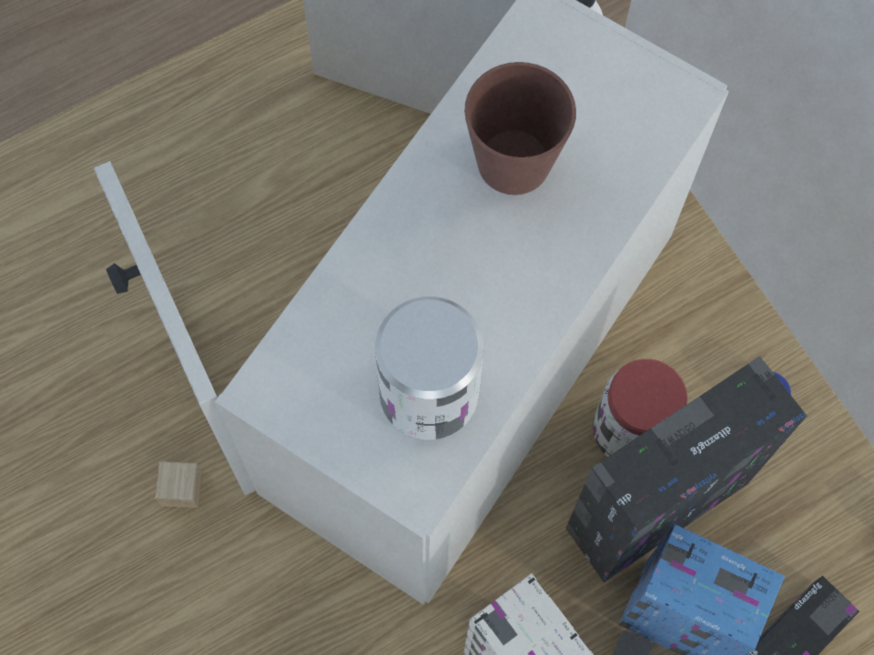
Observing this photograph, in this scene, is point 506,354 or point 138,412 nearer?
point 506,354

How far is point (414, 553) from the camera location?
3.657 ft

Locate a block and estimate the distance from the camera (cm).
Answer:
[178,484], 131.8 cm

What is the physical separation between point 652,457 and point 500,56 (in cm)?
34.7

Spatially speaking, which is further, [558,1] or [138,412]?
[138,412]

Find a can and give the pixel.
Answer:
[429,367]

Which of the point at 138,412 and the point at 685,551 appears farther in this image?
the point at 138,412

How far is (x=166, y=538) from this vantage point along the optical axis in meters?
1.335

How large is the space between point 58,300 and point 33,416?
11.9cm

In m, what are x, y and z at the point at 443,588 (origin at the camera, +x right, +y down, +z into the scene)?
(0.006, 0.239, 1.321)

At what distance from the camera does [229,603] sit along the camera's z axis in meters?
1.315

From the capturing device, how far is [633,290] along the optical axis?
140.3cm

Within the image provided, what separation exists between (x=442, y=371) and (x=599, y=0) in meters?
1.671

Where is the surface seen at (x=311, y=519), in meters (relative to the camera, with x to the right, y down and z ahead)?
(-0.112, 0.172, 1.284)

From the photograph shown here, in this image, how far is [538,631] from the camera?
109.0 centimetres

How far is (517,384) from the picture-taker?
108.2 cm

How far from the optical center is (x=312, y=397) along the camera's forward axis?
3.533 feet

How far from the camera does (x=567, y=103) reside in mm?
1077

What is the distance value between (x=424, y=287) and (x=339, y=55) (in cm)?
42.5
